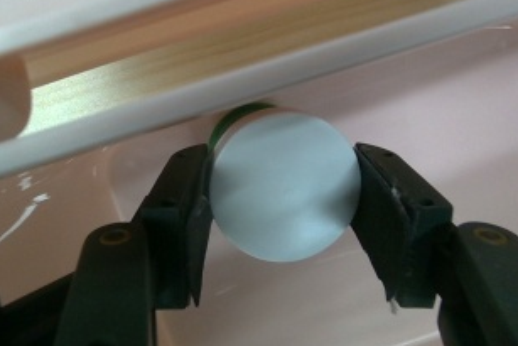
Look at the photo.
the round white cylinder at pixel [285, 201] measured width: 3.8 cm
